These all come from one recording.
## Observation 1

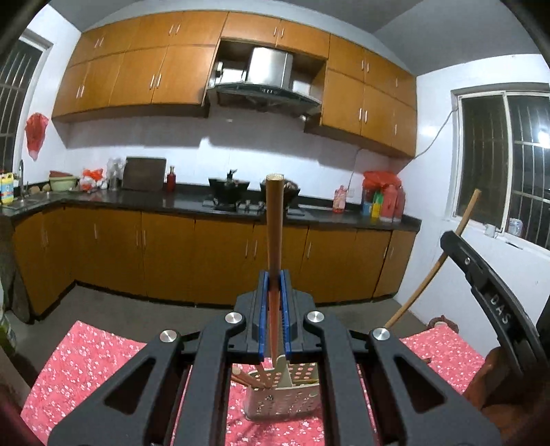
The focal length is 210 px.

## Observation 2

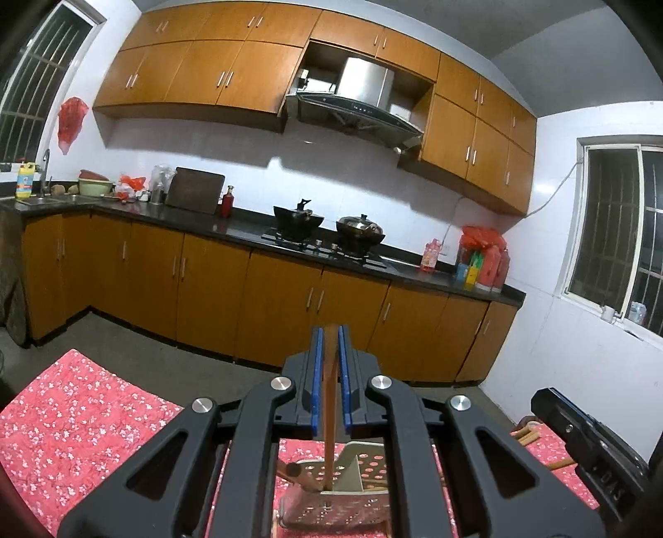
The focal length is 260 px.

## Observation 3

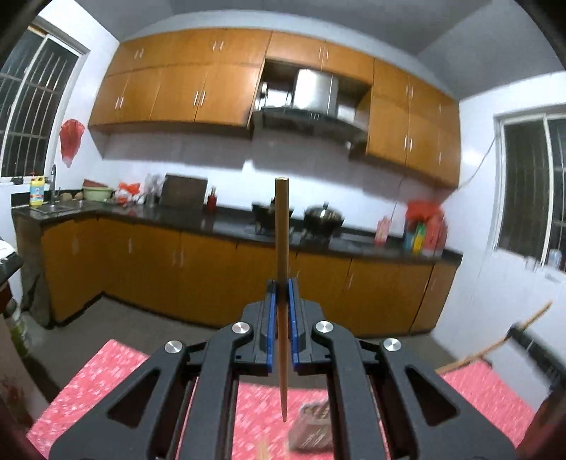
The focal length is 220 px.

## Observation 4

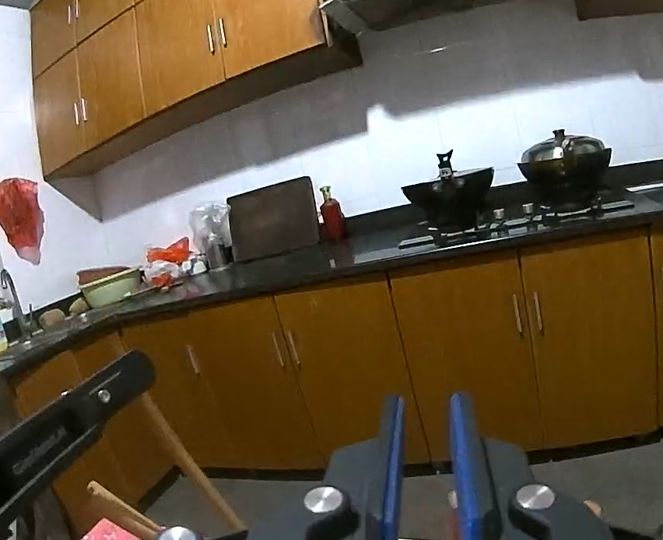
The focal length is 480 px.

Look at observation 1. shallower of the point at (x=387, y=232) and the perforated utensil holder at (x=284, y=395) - The perforated utensil holder at (x=284, y=395)
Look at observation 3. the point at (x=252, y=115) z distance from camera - 145 cm
